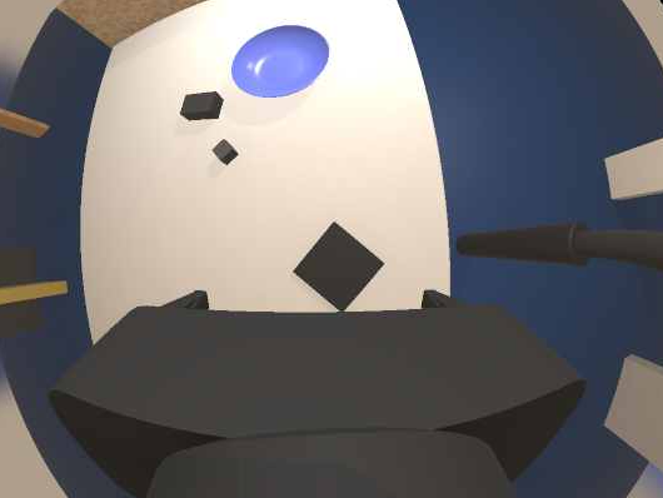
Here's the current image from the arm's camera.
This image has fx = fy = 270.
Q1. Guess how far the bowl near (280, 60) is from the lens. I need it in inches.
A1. ~16.6 inches

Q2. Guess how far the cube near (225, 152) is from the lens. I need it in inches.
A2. ~15.9 inches

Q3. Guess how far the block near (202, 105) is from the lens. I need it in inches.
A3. ~15.8 inches

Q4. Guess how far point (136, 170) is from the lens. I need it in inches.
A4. ~17.6 inches

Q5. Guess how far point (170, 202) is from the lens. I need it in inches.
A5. ~17.4 inches

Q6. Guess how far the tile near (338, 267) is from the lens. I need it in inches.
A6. ~16.2 inches

